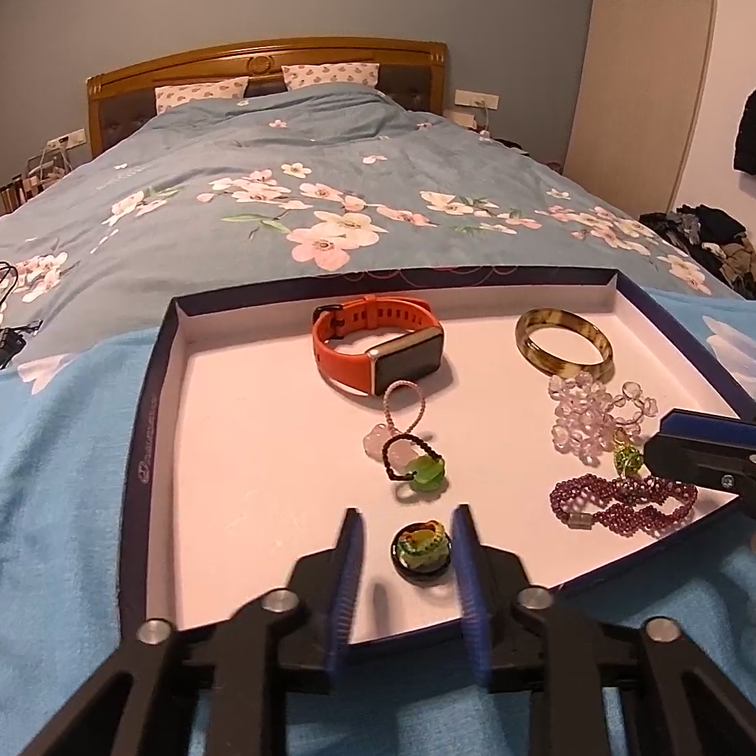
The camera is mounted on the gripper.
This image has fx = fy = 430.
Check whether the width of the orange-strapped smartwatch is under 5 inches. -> yes
